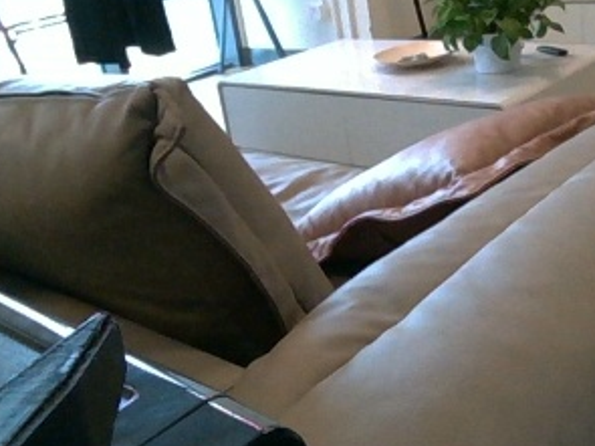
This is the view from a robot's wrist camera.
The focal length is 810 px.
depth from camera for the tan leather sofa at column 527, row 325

55.1 centimeters

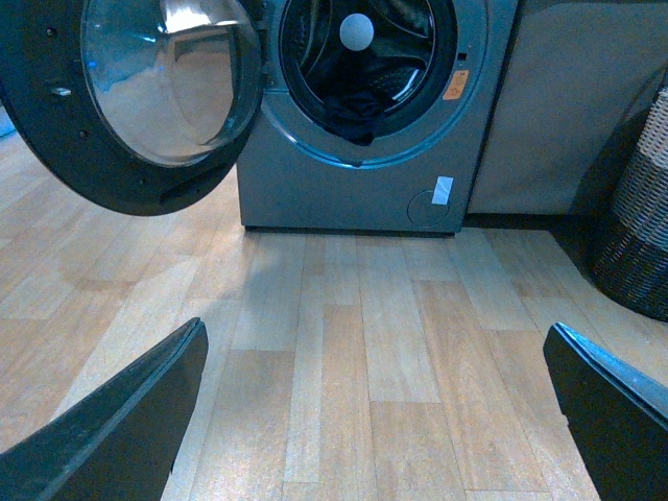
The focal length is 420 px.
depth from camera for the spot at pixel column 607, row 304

101.2 centimeters

